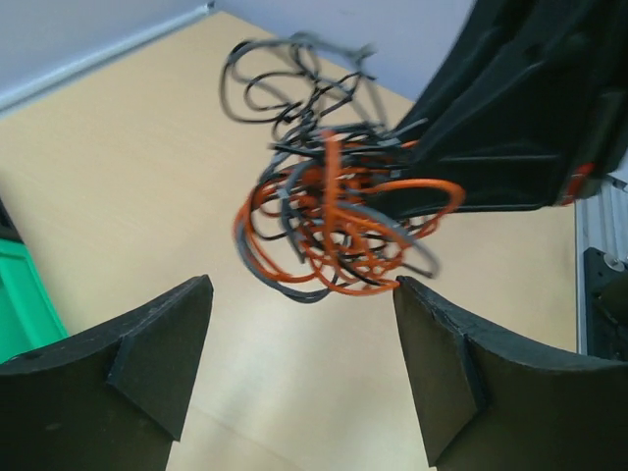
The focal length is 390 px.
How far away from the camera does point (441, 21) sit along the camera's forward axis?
0.609 metres

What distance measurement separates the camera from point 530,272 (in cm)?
49.4

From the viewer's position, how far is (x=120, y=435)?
8.8 centimetres

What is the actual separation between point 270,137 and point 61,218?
0.270 m

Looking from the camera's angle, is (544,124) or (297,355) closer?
(544,124)

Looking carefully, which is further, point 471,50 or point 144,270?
point 144,270

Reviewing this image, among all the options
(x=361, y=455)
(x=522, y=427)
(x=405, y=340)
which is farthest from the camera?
(x=361, y=455)

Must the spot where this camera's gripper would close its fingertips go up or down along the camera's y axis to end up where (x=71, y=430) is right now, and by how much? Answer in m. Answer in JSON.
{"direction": "down", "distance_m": 0.019}

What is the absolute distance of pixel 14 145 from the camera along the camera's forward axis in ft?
1.363

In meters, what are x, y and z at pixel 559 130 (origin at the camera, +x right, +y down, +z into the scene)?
(0.097, -0.044, 0.151)

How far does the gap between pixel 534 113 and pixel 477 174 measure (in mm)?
31

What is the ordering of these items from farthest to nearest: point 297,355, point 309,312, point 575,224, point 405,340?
point 575,224, point 309,312, point 297,355, point 405,340

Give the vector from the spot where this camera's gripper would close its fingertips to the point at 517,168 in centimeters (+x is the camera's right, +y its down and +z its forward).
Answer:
(9.2, -4.7, 1.3)

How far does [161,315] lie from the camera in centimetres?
11.0

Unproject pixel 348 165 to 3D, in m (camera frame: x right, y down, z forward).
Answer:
(0.013, -0.030, 0.151)

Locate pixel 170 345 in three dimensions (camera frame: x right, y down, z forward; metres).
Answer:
(-0.045, 0.032, 0.117)

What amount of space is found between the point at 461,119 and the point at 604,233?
0.583 meters

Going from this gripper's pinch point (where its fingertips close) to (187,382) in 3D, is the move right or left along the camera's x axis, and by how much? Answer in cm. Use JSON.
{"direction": "left", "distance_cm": 4.0}

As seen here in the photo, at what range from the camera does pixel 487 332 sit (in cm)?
8.9

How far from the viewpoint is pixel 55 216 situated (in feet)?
1.233

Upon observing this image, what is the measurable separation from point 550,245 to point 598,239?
0.313 ft

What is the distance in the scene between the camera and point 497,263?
489 mm

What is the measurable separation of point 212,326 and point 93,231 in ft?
0.510

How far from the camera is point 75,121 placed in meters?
0.458

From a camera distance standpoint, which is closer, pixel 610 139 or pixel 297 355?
pixel 610 139

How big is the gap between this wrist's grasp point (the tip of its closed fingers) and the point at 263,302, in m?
0.235

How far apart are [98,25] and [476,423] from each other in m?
0.660
